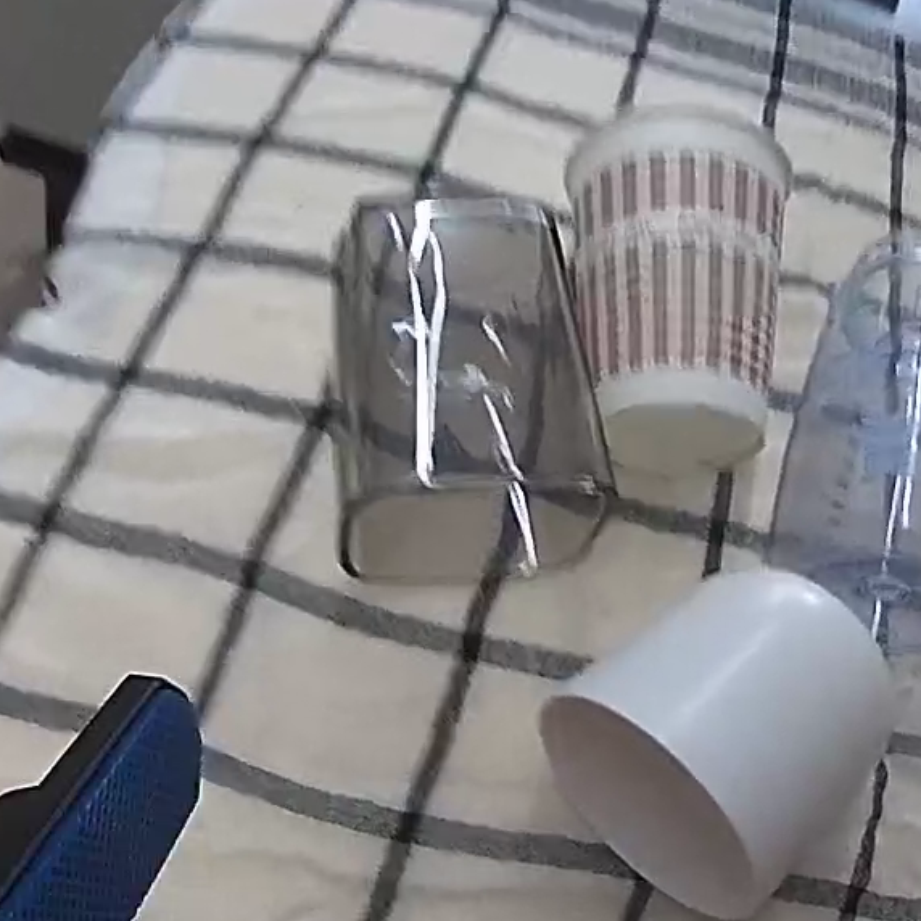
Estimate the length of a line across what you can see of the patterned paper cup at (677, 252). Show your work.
Actual span ≈ 10.9 cm
Edges: (677, 108), (677, 472)
Span in pixels = 472 - 108 = 364 px
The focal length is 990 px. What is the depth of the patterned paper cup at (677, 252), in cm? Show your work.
Depth = focal length × actual span / span in pixels = 990 × 10.9 / 364 = 29.6 cm
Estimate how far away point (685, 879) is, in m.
0.218
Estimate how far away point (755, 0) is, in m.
0.458
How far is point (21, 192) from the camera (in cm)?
88.4
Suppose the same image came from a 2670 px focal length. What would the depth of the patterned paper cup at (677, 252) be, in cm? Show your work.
Depth = focal length × actual span / span in pixels = 2670 × 10.9 / 364 = 80.0 cm
